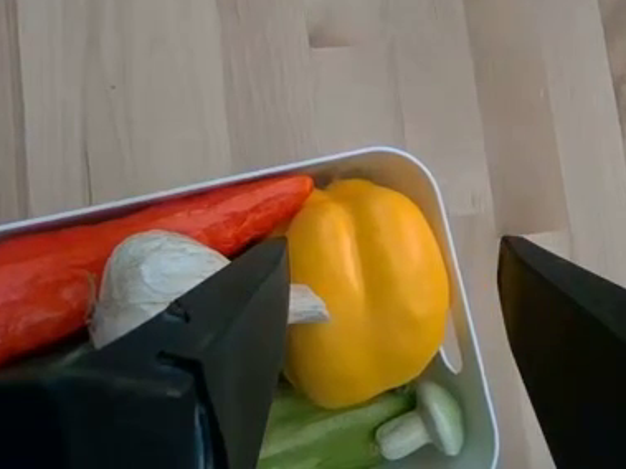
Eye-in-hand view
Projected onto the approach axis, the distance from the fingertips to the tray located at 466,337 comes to 8.1 centimeters.
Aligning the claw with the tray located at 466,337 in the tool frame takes 3.5 centimeters to the right and 8.1 centimeters down.
